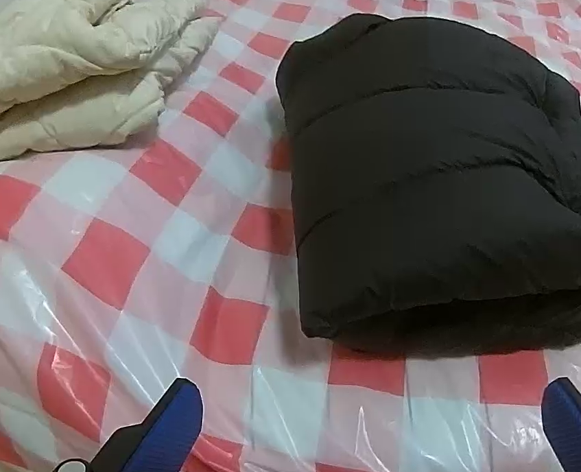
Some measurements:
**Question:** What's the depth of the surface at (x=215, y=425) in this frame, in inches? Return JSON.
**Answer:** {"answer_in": 10.4}

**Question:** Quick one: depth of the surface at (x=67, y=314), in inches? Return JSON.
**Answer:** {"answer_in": 10.6}

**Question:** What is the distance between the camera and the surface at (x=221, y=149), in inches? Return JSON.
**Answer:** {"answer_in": 17.2}

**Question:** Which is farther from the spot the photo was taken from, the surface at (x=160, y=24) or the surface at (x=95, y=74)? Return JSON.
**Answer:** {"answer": "surface at (x=160, y=24)"}

